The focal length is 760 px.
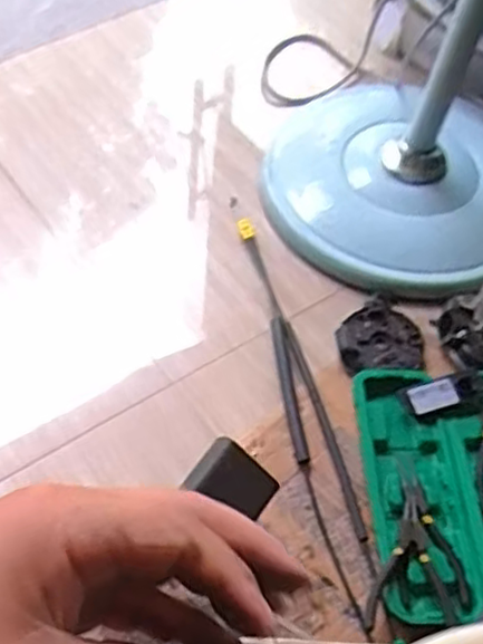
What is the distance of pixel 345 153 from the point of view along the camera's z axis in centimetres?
121.0

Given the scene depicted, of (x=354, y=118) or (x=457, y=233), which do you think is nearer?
(x=457, y=233)

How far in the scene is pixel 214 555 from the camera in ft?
0.71

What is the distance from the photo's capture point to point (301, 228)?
1114 mm

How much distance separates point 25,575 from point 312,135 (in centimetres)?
107.4

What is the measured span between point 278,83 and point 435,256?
45.7cm

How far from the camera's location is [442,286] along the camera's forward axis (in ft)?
3.48

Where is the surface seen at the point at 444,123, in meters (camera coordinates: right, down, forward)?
(0.278, -0.270, 1.139)

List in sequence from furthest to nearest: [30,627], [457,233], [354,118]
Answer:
[354,118] → [457,233] → [30,627]

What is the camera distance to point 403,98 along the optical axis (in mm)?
1273

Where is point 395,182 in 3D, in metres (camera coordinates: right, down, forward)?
(0.215, -0.193, 1.149)

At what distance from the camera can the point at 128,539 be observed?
21.0cm

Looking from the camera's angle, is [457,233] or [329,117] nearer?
[457,233]

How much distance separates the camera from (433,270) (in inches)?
42.21

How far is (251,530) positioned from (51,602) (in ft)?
0.24

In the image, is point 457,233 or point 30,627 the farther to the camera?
point 457,233

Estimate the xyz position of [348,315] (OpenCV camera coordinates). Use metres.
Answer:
(0.135, -0.005, 1.009)

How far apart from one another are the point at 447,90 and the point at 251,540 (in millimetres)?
940

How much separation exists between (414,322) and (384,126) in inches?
14.36

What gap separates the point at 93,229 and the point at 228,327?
1.097ft

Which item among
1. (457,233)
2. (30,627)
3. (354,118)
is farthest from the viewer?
(354,118)

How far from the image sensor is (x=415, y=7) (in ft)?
4.42

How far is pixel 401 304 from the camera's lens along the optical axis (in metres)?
1.05
